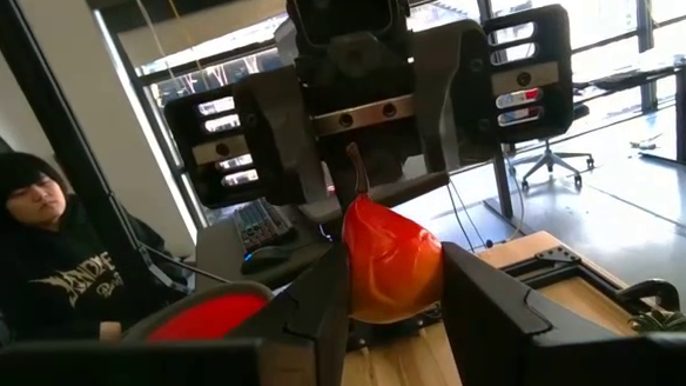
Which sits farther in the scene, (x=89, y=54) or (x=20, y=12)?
(x=89, y=54)

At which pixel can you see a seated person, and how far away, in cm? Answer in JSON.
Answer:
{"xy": [49, 261], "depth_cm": 112.7}

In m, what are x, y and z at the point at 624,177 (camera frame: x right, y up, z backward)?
(2.134, 0.119, -2.748)

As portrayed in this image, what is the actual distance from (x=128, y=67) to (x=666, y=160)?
4.363m

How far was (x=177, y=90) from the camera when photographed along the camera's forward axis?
3361 mm

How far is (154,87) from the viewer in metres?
3.338

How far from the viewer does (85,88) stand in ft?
9.837

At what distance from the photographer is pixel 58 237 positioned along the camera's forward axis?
3.831 ft

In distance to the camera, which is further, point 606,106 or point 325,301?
point 606,106

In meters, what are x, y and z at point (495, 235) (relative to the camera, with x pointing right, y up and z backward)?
(1.029, -0.290, -2.513)

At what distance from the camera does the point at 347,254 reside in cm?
9.4

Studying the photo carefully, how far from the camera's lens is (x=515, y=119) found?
0.175 m

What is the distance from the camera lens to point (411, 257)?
0.093 metres

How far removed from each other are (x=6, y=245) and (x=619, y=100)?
443.8 centimetres

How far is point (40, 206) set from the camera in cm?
111.8

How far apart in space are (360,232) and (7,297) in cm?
136.9

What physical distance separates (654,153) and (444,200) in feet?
5.517
